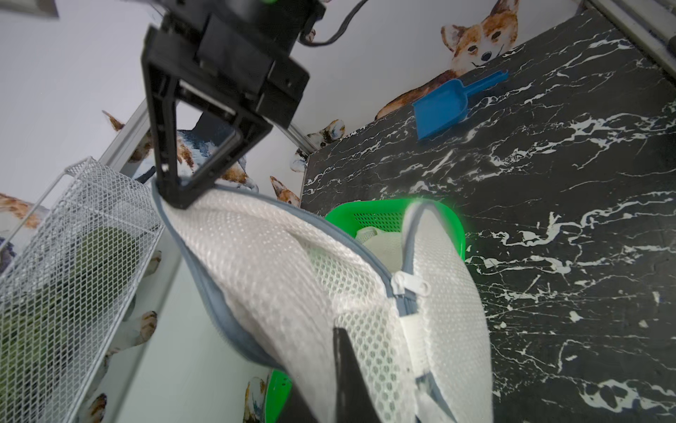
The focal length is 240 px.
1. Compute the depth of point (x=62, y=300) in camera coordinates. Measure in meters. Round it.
0.25 m
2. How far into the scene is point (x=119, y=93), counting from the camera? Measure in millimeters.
445 mm
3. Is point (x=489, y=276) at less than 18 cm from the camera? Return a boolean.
false
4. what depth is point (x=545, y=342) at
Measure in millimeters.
289 mm
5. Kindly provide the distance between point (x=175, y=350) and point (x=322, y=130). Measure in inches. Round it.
26 in
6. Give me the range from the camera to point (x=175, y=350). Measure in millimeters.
416 mm
